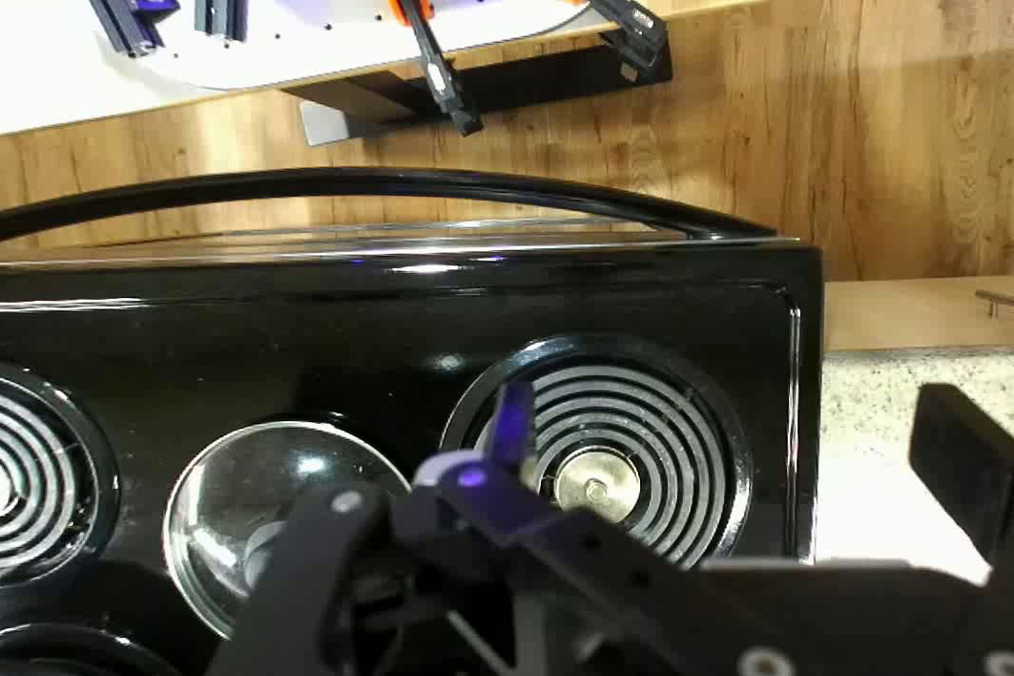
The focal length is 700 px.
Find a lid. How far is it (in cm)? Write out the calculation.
Position in the image: (282, 459)
Opposite edges: (172, 578), (351, 434)
Apparent size = sqrt((351 - 172)**2 + (578 - 434)**2) = 230 px
Physical size ~ 17.8 cm
Distance from the camera = focal length * physical size / apparent size = 700 * 17.8 / 230 = 54.2 cm
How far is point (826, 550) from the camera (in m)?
0.606
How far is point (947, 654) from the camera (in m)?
0.078
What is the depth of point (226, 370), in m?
0.501
